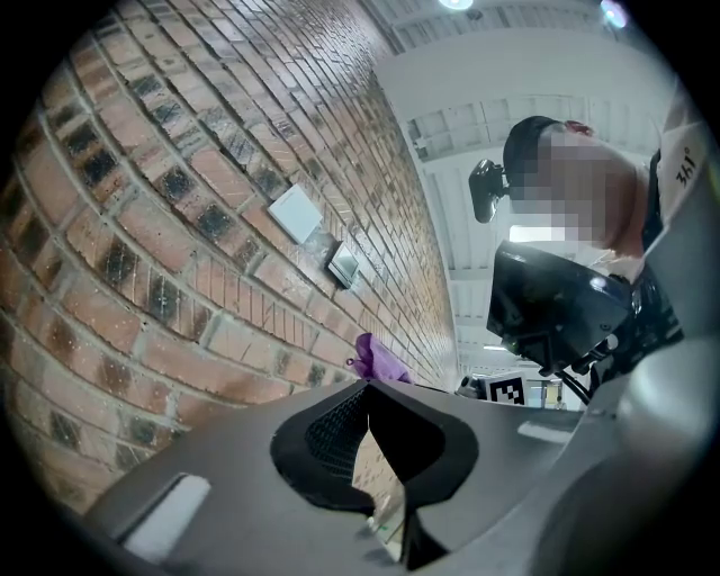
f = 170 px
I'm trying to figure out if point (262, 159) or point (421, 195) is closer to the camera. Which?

Point (262, 159)

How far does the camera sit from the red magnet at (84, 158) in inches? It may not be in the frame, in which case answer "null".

null

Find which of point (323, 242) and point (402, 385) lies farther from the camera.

Point (323, 242)

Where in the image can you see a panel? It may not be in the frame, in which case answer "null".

(342, 266)

